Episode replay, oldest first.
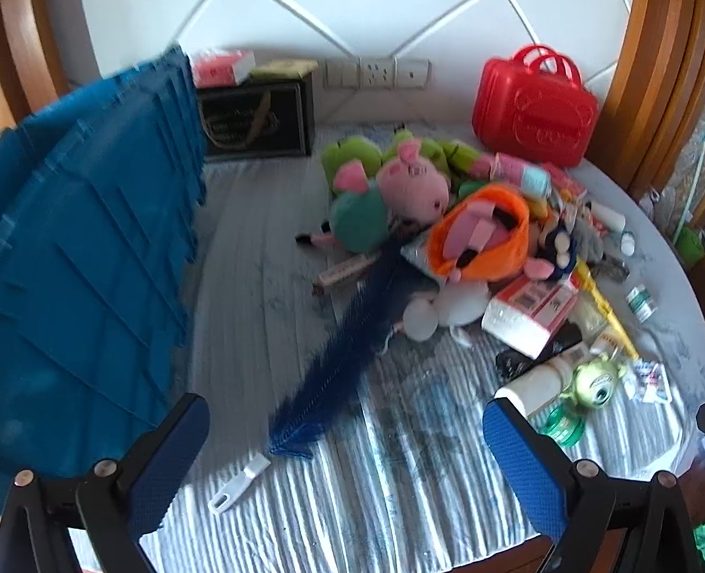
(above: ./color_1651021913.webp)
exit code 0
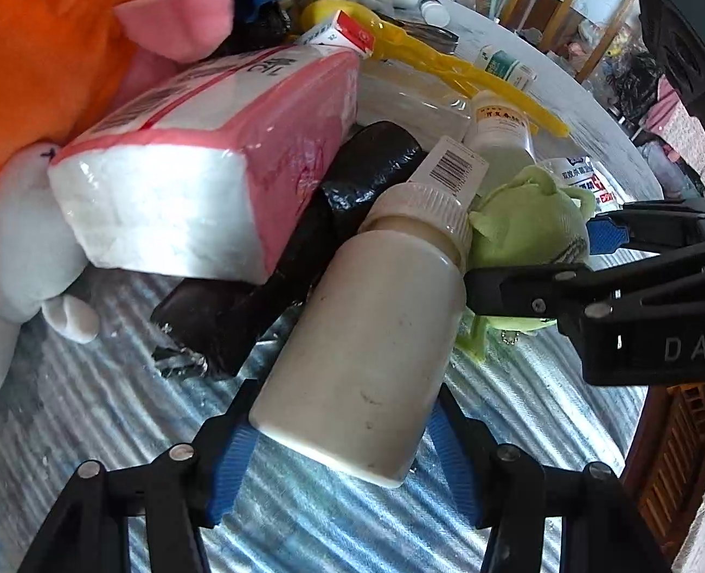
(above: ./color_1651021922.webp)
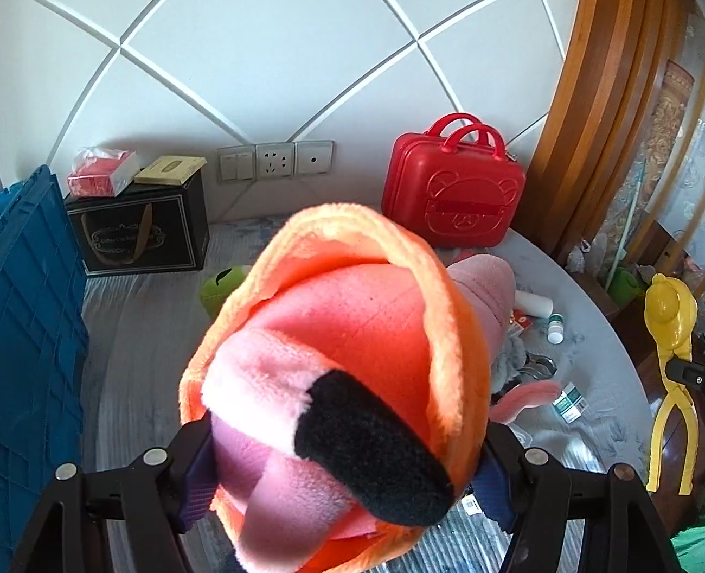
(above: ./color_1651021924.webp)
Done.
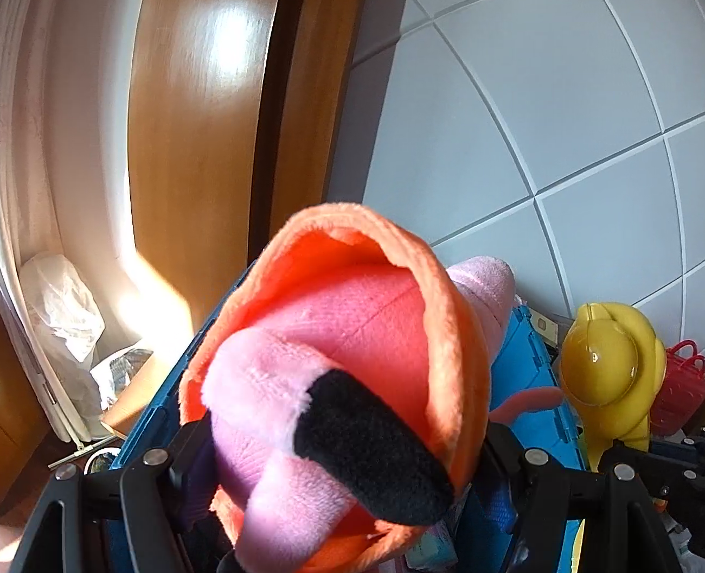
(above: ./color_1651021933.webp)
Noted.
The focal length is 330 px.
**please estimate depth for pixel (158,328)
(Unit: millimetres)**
The distance from the camera to pixel (158,328) is 856 millimetres.

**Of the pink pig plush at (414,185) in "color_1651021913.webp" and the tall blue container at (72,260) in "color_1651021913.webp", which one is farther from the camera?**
When the tall blue container at (72,260) in "color_1651021913.webp" and the pink pig plush at (414,185) in "color_1651021913.webp" are compared by camera distance, the farther is the pink pig plush.

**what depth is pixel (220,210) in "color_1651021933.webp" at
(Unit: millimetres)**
Pixel (220,210) in "color_1651021933.webp" has a depth from the camera of 588 millimetres.

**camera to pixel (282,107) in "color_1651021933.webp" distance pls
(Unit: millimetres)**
Along the camera's viewing axis, pixel (282,107) in "color_1651021933.webp" is 520 millimetres out.

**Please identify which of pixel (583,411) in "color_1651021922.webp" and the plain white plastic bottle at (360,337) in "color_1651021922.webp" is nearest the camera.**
Comparing pixel (583,411) in "color_1651021922.webp" with the plain white plastic bottle at (360,337) in "color_1651021922.webp", the nearer to the camera is the plain white plastic bottle at (360,337) in "color_1651021922.webp".

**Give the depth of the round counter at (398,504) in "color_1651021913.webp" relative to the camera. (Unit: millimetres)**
Looking through the camera, the round counter at (398,504) in "color_1651021913.webp" is about 292 millimetres away.

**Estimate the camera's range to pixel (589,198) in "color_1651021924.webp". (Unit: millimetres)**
From the lens, pixel (589,198) in "color_1651021924.webp" is about 916 millimetres away.

